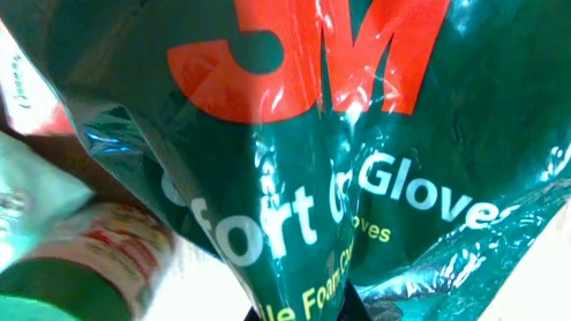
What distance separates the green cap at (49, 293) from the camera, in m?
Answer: 0.16 metres
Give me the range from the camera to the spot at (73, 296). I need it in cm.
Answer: 16 centimetres
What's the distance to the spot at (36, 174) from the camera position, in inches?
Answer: 8 inches
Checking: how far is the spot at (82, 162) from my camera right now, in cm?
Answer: 21 centimetres
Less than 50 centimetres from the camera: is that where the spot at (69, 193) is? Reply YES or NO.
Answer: YES
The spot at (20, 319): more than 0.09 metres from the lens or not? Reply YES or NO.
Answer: YES
